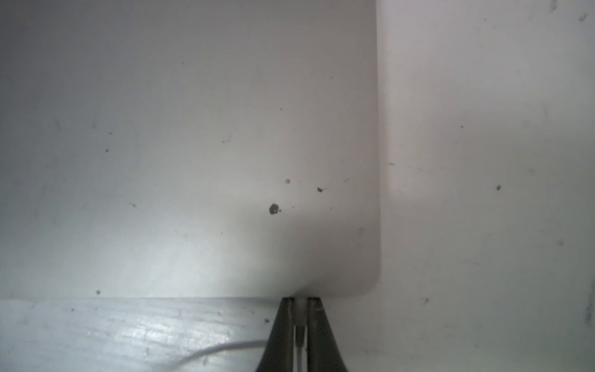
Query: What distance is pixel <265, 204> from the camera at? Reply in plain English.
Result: Its depth is about 8.9 centimetres.
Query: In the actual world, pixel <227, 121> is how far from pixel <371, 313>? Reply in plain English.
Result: About 10.6 centimetres, straight-line.
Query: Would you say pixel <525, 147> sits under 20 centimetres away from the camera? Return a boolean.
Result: True
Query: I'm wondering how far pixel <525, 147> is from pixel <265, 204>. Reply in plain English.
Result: Looks like 13.4 centimetres.
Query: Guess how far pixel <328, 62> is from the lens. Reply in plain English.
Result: 9.4 centimetres from the camera.
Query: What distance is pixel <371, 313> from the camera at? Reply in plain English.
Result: Estimated at 9.9 centimetres.
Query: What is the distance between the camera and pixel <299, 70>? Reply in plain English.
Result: About 9.3 centimetres from the camera.
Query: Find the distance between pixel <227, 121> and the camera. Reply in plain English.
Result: Approximately 9.0 centimetres.
